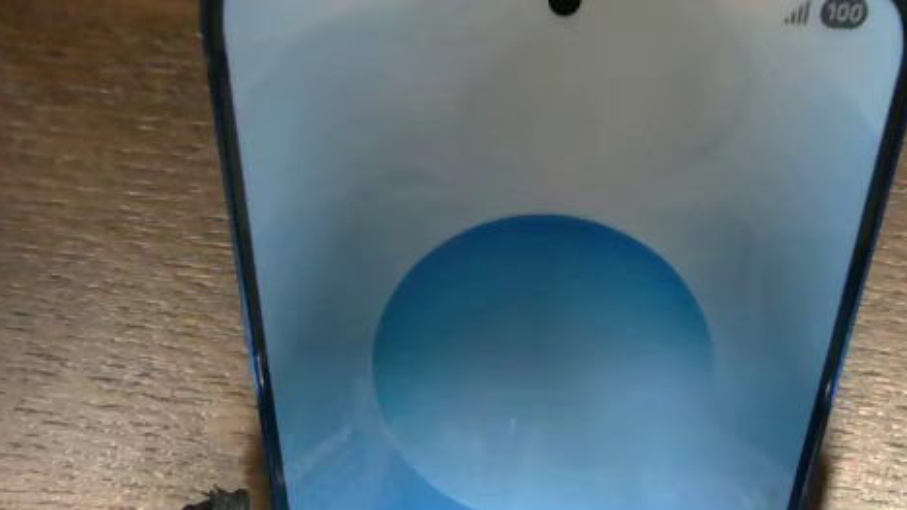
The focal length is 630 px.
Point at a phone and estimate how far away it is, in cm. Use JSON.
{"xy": [559, 159], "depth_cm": 7.3}
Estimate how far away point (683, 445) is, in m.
0.089
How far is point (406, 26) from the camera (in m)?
0.068
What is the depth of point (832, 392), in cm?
9.0
